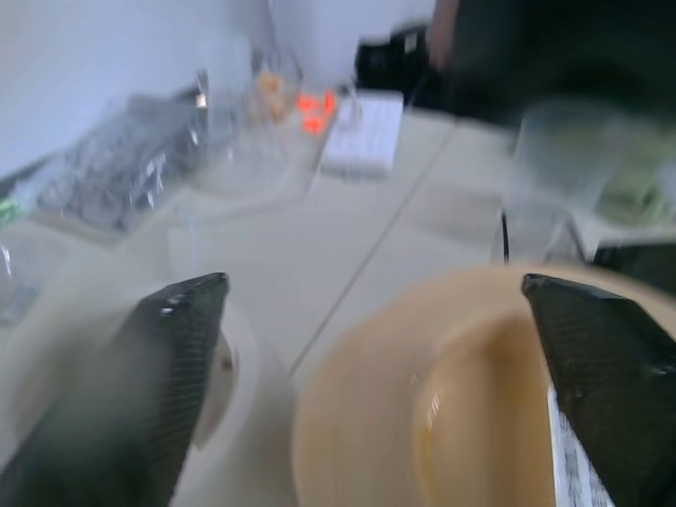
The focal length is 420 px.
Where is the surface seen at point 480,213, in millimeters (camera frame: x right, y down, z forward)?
(158, -43, 453)

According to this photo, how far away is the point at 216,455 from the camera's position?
0.456 ft

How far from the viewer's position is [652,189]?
0.43 m

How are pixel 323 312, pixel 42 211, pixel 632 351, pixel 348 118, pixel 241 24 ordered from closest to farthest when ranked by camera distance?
pixel 632 351
pixel 323 312
pixel 42 211
pixel 348 118
pixel 241 24

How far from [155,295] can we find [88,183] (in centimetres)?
46.1

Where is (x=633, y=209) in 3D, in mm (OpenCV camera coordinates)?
(314, -46, 430)

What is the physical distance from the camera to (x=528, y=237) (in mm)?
426

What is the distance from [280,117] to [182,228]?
9.76 inches

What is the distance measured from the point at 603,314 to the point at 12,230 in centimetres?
55.9

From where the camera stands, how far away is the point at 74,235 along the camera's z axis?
0.44 meters

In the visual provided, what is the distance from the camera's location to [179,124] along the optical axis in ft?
1.71

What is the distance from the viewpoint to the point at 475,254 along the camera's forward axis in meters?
0.41

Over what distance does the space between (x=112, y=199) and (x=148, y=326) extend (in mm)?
444

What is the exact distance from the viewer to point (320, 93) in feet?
2.10

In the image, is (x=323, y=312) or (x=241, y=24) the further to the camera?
(x=241, y=24)

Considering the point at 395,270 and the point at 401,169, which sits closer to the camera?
the point at 395,270

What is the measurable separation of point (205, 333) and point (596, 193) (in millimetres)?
487

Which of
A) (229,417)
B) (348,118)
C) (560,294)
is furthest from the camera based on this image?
(348,118)

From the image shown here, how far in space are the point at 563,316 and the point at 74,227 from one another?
49.3 centimetres

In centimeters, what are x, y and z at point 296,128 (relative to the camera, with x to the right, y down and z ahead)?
(-5.7, -17.8, 58.9)

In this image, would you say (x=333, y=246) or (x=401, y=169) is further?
(x=401, y=169)

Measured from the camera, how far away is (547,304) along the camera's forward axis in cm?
8.9

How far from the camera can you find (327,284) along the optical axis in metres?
0.38
